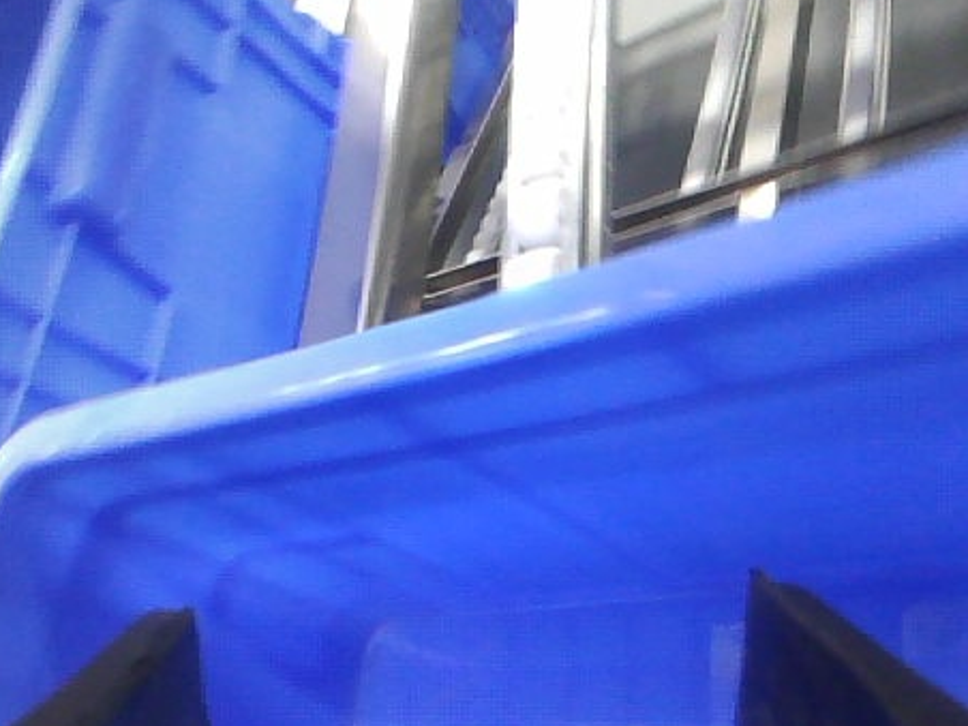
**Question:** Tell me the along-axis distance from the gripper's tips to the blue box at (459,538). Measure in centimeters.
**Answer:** 17.3 centimeters

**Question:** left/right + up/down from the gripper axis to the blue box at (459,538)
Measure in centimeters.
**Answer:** left by 0.1 centimeters, down by 7.8 centimeters

